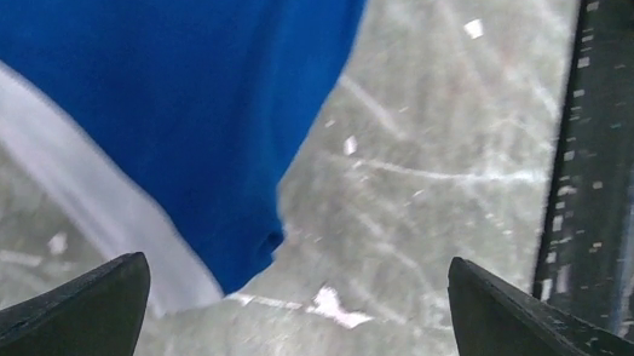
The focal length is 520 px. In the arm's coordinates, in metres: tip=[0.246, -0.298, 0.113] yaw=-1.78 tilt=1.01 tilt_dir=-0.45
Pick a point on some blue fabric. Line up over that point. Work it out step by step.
Blue fabric: pixel (171, 17)
Spot straight below the gripper: (231, 260)
Gap right in the picture ≈ -0.030 m
Gap up in the picture ≈ 0.105 m
Picture right, in the arm's axes = (cos(yaw), sin(yaw)) = (cos(-1.78), sin(-1.78)) = (-0.208, -0.978)
Picture up, in the arm's axes = (-sin(yaw), cos(yaw)) = (0.978, -0.208)
Move = gap right × picture right + gap up × picture up = -0.030 × (-0.208, -0.978) + 0.105 × (0.978, -0.208) = (0.109, 0.007) m
New position = tip + move = (0.246, -0.298) + (0.109, 0.007) = (0.355, -0.291) m
Length of the move = √(0.109² + 0.007²) = 0.109 m
Already lined up (within 0.02 m)? 0.109 ≥ 0.02, so no
